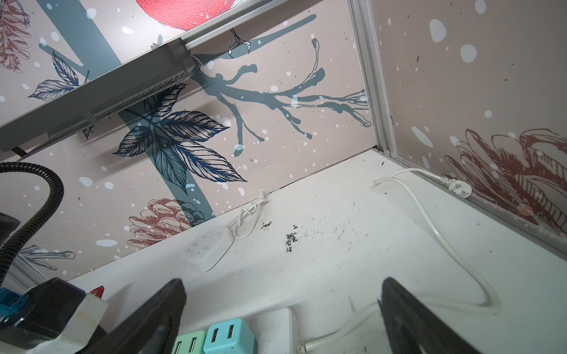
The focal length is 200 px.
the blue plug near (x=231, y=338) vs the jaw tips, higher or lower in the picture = Lower
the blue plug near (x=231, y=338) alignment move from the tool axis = Left 4.9 cm, down 13.6 cm
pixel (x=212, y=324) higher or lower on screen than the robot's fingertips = Lower
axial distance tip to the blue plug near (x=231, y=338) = 4.5 cm
